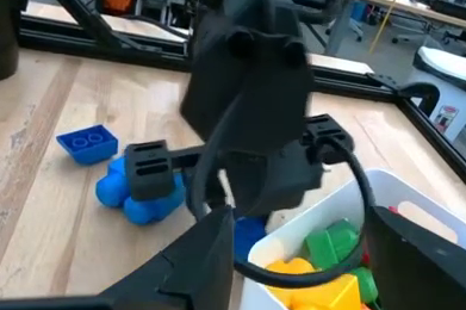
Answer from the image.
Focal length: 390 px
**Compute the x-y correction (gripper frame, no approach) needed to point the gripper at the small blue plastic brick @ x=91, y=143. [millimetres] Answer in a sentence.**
Move the gripper 184 mm left and 66 mm down.

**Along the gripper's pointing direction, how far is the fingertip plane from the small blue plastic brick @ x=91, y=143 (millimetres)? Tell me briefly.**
262 mm along the approach axis.

